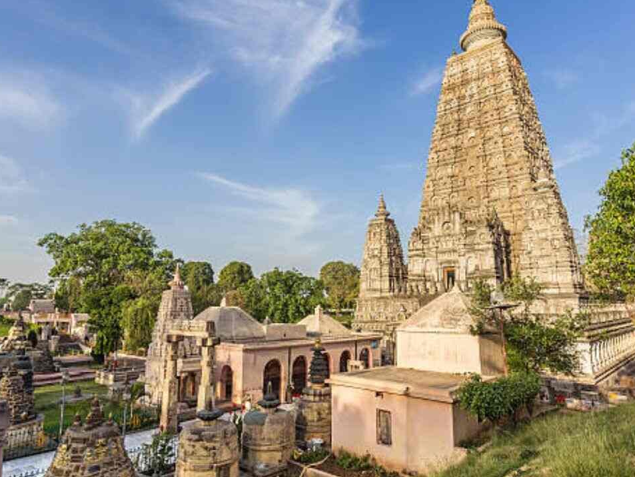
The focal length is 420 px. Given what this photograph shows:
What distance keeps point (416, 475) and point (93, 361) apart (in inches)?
1492

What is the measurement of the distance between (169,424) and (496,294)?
1372 centimetres

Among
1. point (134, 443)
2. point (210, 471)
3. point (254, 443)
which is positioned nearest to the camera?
point (210, 471)

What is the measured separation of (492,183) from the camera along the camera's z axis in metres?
34.9

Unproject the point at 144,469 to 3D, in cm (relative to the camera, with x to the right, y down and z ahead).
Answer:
(-527, 708, 1278)

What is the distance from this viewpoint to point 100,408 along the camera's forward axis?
8322 millimetres

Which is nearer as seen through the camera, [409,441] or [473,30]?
[409,441]

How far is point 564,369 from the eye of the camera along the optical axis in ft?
49.4

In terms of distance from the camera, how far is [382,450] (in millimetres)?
11727

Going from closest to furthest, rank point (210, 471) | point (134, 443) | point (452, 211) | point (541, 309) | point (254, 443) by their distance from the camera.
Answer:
point (210, 471)
point (254, 443)
point (134, 443)
point (541, 309)
point (452, 211)

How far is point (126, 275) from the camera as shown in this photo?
159 ft

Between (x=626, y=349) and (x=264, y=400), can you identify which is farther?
(x=626, y=349)

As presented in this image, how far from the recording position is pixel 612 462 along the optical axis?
6248mm

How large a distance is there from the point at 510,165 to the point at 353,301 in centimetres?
4051

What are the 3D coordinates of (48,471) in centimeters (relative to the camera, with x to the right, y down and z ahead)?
(-516, 447, 805)

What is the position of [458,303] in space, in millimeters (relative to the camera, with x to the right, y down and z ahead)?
(4795, 2195, 14052)

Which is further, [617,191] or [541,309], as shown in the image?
[541,309]

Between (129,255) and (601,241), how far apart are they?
50.9m

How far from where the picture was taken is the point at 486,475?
7.75 meters

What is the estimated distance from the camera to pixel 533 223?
29.5 metres

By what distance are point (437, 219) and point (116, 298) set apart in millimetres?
29853

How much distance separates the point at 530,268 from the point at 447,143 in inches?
580

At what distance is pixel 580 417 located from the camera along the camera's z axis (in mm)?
11084
